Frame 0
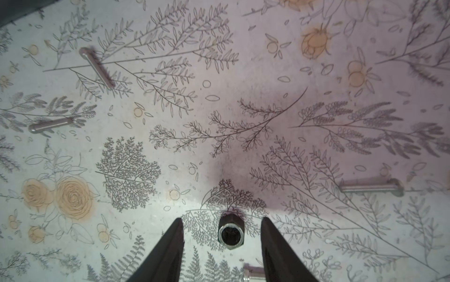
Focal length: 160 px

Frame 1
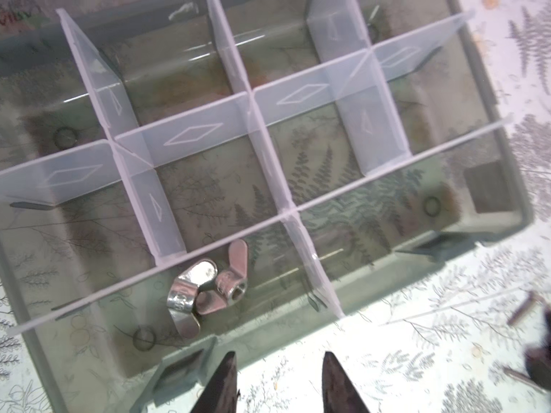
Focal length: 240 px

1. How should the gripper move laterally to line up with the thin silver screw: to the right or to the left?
right
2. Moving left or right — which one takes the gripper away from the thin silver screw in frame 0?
right
